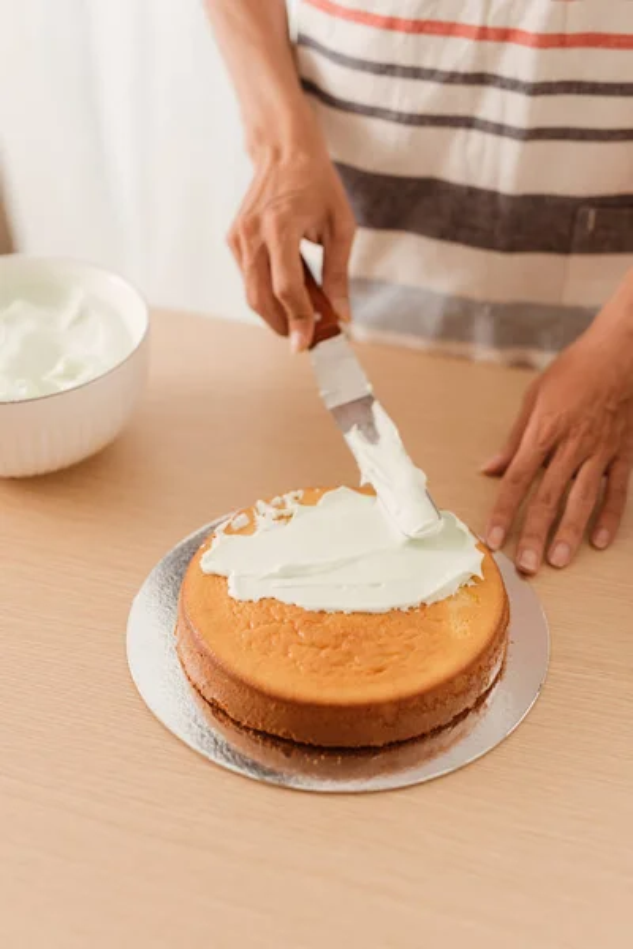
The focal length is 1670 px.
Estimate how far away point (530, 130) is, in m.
1.236
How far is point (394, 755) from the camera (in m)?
0.996
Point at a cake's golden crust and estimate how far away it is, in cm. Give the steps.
Position in the image: (342, 661)
Endpoints: (181, 658), (500, 661)
Size in pixels = sqrt((500 - 181)^2 + (661 - 658)^2) = 319 px
True size ≈ 19.1 cm
Depth = focal length * true size / size in pixels = 1670 * 19.1 / 319 = 100.0 cm
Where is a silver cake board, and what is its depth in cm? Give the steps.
Position in the image: (307, 759)
Endpoints: (133, 677), (523, 715)
Size in pixels = sqrt((523 - 133)^2 + (715 - 677)^2) = 392 px
True size ≈ 23.7 cm
Depth = focal length * true size / size in pixels = 1670 * 23.7 / 392 = 101.0 cm
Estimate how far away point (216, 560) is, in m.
1.058
